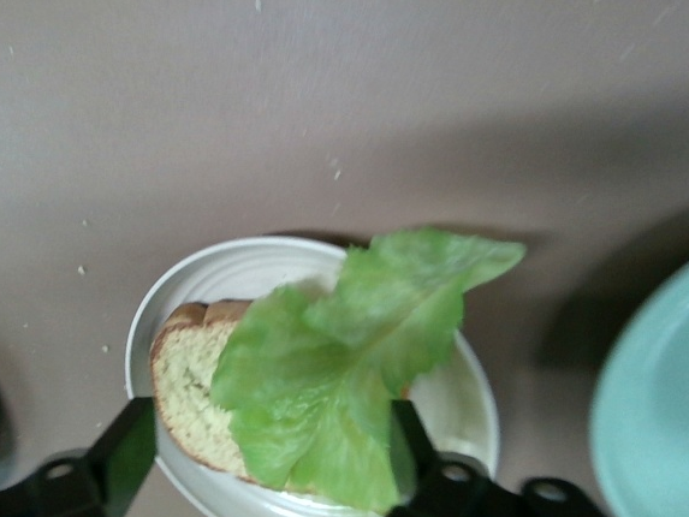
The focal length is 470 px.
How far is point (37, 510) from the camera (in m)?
0.097
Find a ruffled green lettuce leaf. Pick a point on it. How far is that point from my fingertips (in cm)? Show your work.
Where the fingertips would meet: pixel (276, 416), depth ≈ 16.4 cm
Ruffled green lettuce leaf: pixel (339, 367), depth ≈ 18.2 cm
Forward = object depth - fingertip depth = 18.2 - 16.4 = 1.8 cm
Right of the fingertips ≈ 2.3 cm
Down from the fingertips ≈ -1.3 cm
Distance = √(forward² + right² + down²) = √(1.8² + 2.3² + (-1.3)²) = 3.2 cm
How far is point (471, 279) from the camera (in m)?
0.177
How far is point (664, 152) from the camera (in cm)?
17.8
